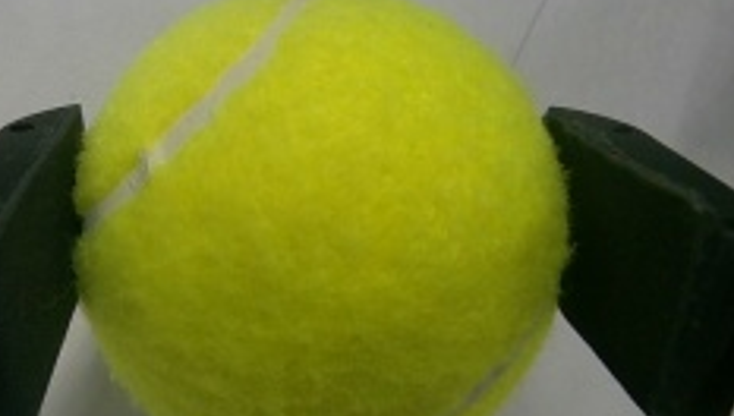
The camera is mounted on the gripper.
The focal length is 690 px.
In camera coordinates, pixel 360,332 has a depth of 8 cm.
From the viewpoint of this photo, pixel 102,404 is 12 cm away.
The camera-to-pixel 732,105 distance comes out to 21 cm.
